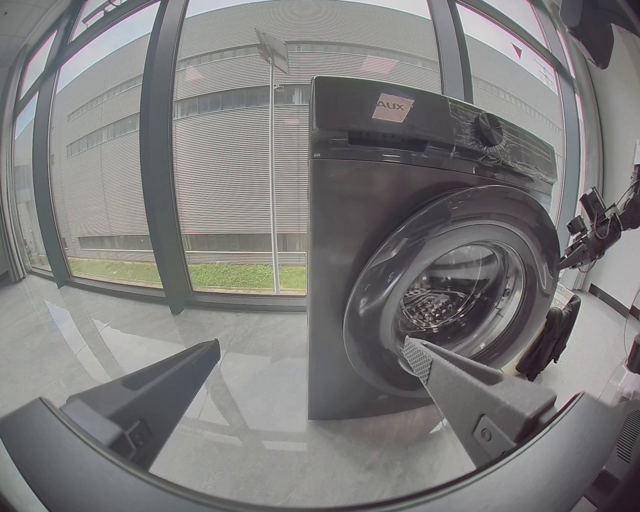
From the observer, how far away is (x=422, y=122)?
8.87 inches

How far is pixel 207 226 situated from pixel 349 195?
2.968 ft

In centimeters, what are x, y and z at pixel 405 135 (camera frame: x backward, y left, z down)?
(-22.9, -12.0, -16.3)

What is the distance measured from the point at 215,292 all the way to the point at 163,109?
103.8 centimetres

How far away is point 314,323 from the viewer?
350 millimetres

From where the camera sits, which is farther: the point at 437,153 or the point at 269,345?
the point at 269,345

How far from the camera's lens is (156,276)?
101.2 centimetres

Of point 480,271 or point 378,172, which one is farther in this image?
point 480,271

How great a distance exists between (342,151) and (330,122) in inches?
1.66

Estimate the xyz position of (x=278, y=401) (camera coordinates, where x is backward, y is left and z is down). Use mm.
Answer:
(-576, 132, 497)

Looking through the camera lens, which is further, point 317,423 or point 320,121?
point 317,423

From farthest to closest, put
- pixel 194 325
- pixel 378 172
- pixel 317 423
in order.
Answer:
pixel 194 325 > pixel 317 423 > pixel 378 172

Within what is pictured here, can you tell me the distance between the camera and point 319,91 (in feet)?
0.691

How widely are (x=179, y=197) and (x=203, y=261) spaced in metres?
0.377

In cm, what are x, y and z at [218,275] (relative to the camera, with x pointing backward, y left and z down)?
(-103.8, 57.8, 11.5)

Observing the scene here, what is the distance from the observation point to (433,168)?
0.835ft

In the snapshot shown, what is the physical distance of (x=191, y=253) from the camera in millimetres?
978

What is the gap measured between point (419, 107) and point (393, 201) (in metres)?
0.146

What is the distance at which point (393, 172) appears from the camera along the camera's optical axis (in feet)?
0.838

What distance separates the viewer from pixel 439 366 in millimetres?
70

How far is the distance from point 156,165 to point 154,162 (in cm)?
2.0

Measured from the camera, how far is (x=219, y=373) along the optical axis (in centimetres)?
64.4

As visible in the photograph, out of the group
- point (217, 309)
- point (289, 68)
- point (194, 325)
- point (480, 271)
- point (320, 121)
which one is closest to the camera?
point (320, 121)
